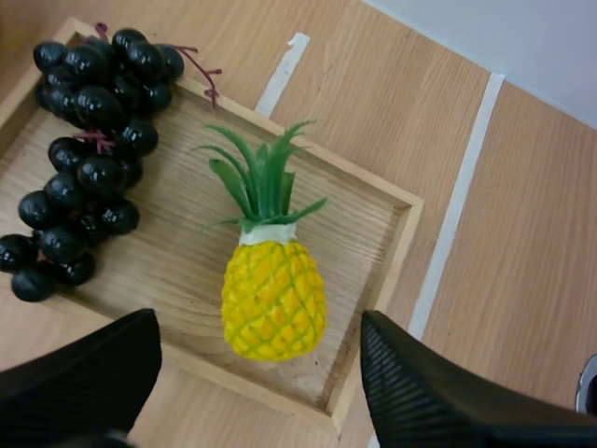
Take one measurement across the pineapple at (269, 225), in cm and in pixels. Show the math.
Real span: about 12.0 cm
Edges: (260, 146), (285, 359)
Span in pixels = sqrt((285 - 260)^2 + (359 - 146)^2) = 214 px
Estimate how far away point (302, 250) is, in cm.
20.0
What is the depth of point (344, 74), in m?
0.286
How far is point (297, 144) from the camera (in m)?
0.241
